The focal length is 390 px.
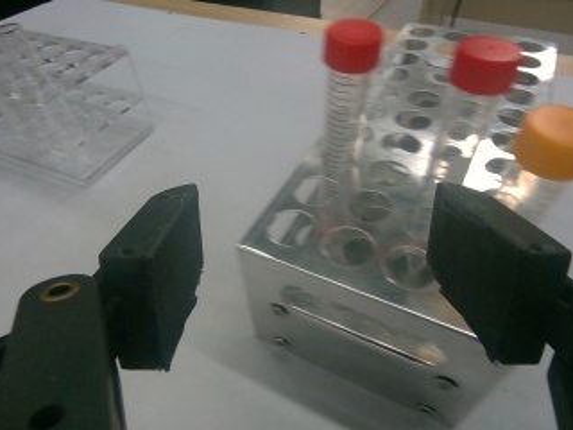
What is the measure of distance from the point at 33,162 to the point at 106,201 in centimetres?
8.5

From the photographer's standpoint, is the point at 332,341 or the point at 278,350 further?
the point at 278,350

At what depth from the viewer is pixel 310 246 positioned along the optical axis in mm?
148

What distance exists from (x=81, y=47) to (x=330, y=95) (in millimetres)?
235

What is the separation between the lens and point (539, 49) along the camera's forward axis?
25.4 centimetres

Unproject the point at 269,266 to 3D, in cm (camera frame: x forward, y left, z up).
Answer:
(14.9, 0.6, -1.9)

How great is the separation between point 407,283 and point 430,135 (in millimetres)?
92

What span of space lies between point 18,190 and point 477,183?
0.305 metres

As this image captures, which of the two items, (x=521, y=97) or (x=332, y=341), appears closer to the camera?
(x=332, y=341)

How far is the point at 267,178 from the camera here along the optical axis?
286mm

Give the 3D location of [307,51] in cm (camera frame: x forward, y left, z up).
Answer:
(43.1, -2.3, 18.2)

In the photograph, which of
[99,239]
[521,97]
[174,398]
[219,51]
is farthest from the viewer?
[219,51]

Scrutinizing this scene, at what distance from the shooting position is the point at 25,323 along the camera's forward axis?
6.1 cm

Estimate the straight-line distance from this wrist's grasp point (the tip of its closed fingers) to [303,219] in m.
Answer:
0.046

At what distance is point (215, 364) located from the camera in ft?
0.629

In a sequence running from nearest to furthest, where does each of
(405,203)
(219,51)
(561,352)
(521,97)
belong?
(561,352), (405,203), (521,97), (219,51)

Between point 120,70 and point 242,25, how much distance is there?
16.3 centimetres

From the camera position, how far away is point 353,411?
175 mm

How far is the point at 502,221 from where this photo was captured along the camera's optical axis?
0.264 feet

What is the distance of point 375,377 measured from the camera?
169 mm

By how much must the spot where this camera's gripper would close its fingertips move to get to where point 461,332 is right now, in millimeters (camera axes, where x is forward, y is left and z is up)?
(11, -46, -31)

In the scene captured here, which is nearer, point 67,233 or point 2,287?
point 2,287

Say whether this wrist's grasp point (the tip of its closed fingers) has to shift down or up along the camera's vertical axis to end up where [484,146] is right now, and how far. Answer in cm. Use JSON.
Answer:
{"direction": "up", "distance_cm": 4.0}

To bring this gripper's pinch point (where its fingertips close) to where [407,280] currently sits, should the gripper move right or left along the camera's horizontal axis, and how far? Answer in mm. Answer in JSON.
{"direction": "right", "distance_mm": 33}

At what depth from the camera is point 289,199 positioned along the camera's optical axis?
166 mm

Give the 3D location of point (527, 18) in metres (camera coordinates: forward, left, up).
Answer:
(1.287, -0.805, 0.656)

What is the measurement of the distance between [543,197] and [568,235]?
0.167 m
